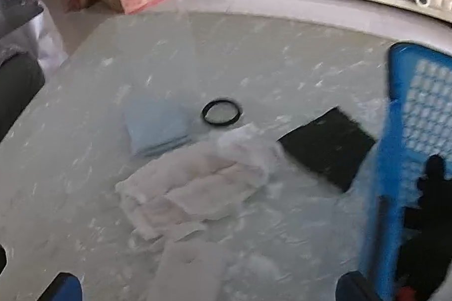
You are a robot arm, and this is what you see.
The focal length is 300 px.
direction to move the blue basket @ [449, 109] to reach the light-blue cloth @ [157, 125], left or right: left
For the blue basket @ [449, 109] to get to the white towel @ [195, 183], it must be dragged across the image to the left.
In image terms, the vertical direction the blue basket @ [449, 109] must move to reach the white towel @ [195, 183] is down.
Considering only the image's vertical axis, the way the light-blue cloth @ [157, 125] lies from the white towel @ [195, 183] is up.
Relative to the light-blue cloth @ [157, 125], the blue basket @ [449, 109] in camera depth is closer.
